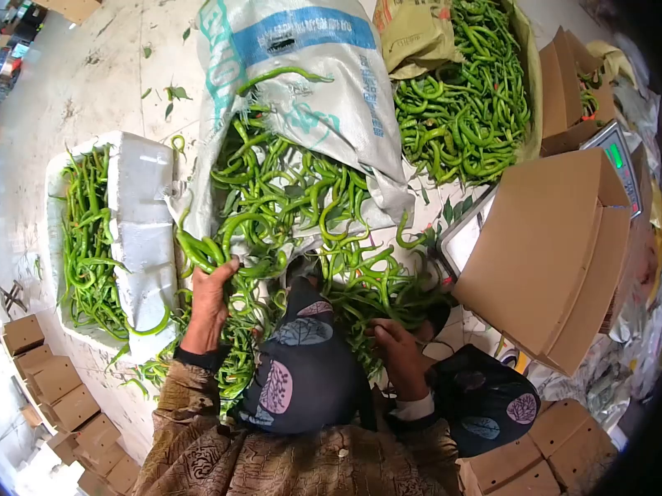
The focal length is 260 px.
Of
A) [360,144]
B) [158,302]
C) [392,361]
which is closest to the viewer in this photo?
[392,361]

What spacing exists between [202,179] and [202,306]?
30.8 cm

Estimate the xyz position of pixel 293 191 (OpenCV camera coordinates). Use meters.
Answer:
(-0.093, -0.142, 0.622)

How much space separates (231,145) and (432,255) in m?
0.596

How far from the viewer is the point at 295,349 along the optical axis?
23.0cm

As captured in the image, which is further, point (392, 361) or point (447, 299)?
point (447, 299)

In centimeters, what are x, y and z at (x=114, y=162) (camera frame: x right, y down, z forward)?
(-47.8, -18.8, 39.0)

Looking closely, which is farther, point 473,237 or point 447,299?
point 447,299

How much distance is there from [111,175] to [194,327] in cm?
39.2

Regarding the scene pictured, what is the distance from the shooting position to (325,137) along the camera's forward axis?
0.509 meters

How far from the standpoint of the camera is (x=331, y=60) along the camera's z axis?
0.430 m

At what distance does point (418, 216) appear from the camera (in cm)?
64.5

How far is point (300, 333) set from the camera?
244mm

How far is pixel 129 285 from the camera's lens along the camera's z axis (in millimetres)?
444

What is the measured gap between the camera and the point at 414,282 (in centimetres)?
63.0

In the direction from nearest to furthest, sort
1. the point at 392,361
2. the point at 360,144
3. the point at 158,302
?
the point at 392,361 → the point at 360,144 → the point at 158,302

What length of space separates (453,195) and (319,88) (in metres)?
0.439

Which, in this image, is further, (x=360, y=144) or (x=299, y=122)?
(x=299, y=122)

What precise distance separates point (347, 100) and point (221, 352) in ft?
2.382

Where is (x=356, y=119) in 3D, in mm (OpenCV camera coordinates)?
(54, -238, 434)

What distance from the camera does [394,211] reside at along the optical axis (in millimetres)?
515

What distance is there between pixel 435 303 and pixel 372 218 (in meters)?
0.293

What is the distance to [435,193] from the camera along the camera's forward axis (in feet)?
2.057
